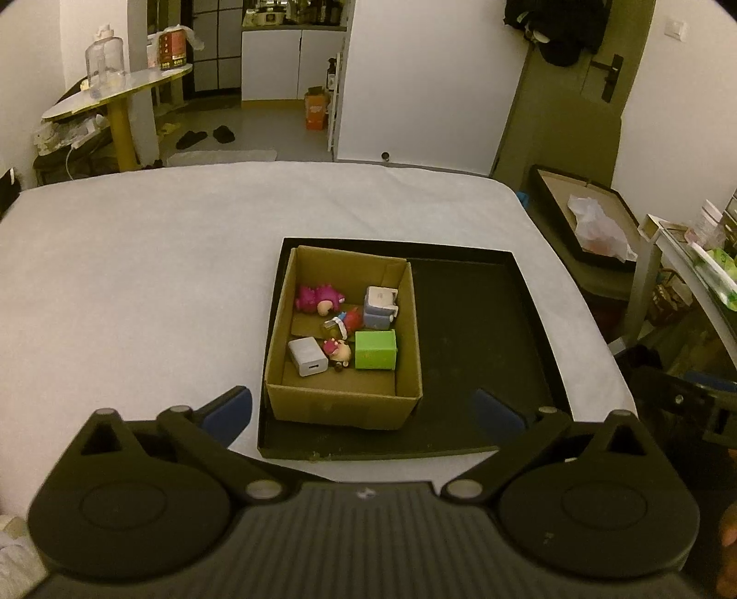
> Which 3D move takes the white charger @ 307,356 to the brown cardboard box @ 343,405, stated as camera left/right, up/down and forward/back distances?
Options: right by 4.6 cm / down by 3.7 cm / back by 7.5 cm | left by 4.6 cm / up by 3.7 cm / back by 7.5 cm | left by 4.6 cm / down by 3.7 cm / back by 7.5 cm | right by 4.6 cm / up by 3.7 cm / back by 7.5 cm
right by 4.6 cm / down by 3.7 cm / back by 7.5 cm
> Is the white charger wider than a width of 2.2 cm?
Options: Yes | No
Yes
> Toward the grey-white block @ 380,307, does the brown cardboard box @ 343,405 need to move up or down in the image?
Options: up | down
up
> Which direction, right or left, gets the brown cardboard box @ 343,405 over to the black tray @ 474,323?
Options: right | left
right
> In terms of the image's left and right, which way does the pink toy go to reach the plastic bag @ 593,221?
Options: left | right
right
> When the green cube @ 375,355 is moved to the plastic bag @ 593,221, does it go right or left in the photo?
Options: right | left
right
